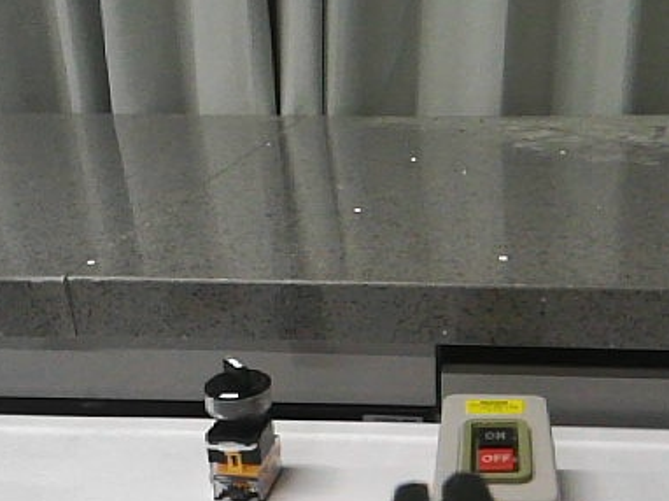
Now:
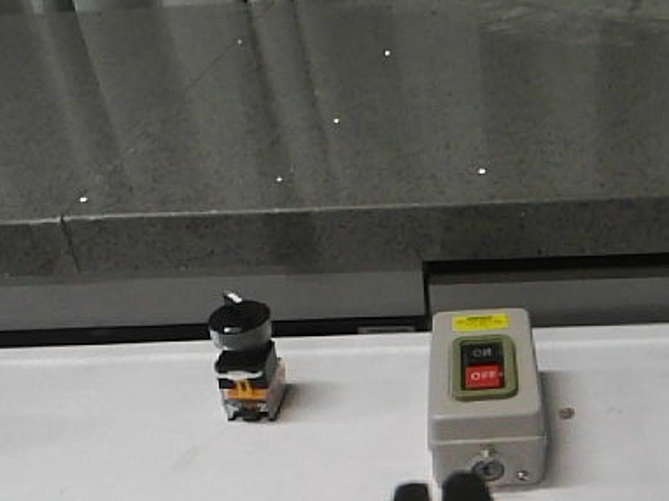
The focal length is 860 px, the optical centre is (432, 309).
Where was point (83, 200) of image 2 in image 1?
[90, 263]
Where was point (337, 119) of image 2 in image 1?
[358, 209]
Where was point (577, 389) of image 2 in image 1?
[596, 490]
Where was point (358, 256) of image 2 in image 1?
[369, 335]
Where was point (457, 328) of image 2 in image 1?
[470, 410]
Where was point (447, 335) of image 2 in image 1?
[458, 416]
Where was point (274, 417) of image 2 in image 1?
[264, 499]
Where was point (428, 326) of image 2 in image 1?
[438, 415]
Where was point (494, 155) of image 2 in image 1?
[516, 245]
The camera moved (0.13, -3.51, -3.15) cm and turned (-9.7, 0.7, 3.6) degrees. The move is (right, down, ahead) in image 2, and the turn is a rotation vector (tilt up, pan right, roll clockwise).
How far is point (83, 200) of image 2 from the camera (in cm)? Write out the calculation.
Same point in image 1: (90, 263)
Lens distortion: small
With the camera's turn undone = (90, 263) rotated by (9.7, -0.7, -3.6) degrees = (63, 136)
Shift in y = 136 − 200 = -64 px
Pixels from centre = 136 − 309 = -173 px
Depth = (focal length × move down − pixels from centre × move ahead) ÷ shift = (860 × (-3.51) − (-173) × (-3.15)) ÷ (-64) = (-3018.6 − 544.95) ÷ (-64) = -3563.55 ÷ (-64) = 55.7 cm
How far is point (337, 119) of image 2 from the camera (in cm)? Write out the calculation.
Same point in image 1: (358, 209)
Lens distortion: small
With the camera's turn undone = (358, 209) rotated by (9.7, -0.7, -3.6) degrees = (334, 62)
Shift in y = 62 − 119 = -57 px
Pixels from centre = 62 − 309 = -247 px
Depth = (focal length × move down − pixels from centre × move ahead) ÷ shift = (860 × (-3.51) − (-247) × (-3.15)) ÷ (-57) = (-3018.6 − 778.05) ÷ (-57) = -3796.65 ÷ (-57) = 66.6 cm
